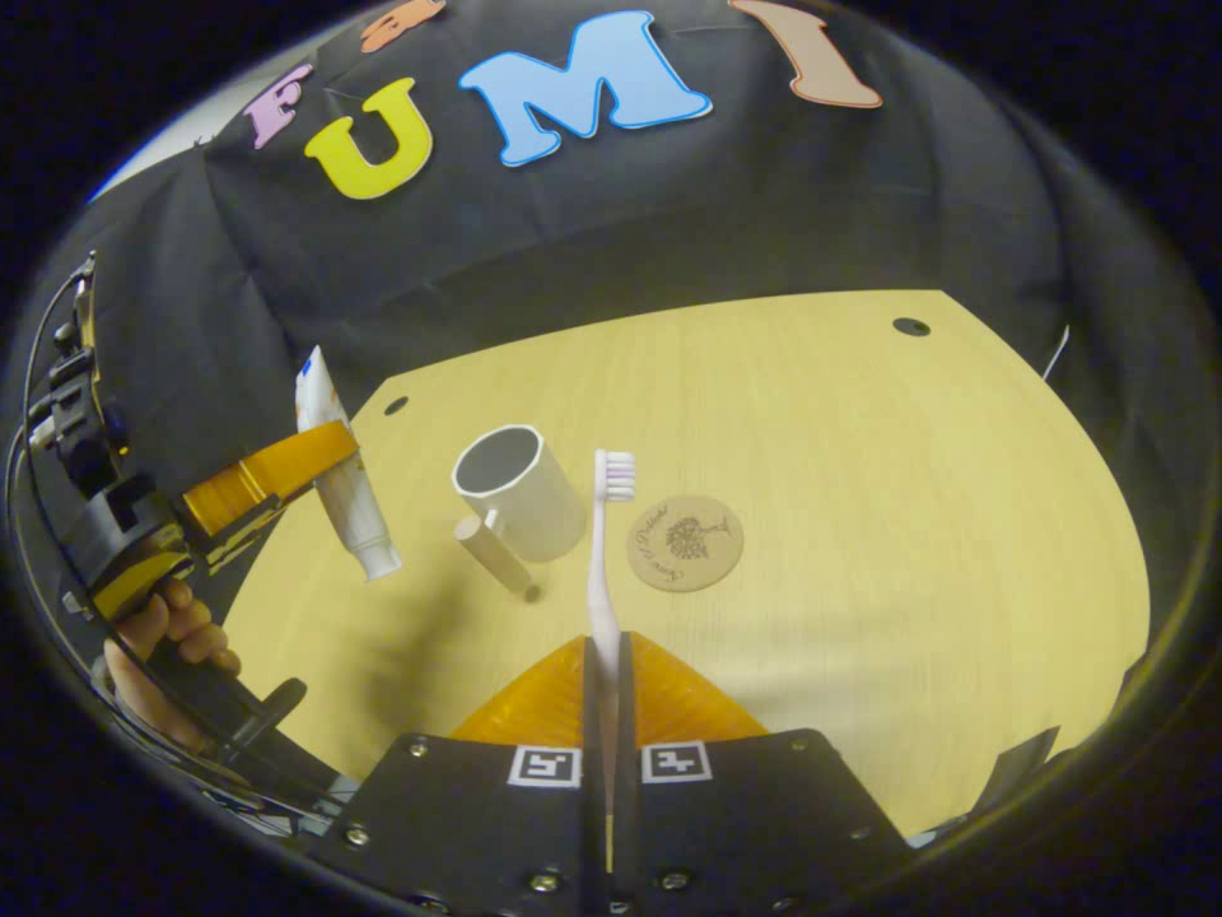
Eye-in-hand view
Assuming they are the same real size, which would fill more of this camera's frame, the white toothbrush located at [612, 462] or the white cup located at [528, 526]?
the white toothbrush
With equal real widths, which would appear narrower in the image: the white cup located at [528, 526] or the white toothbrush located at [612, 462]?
the white cup
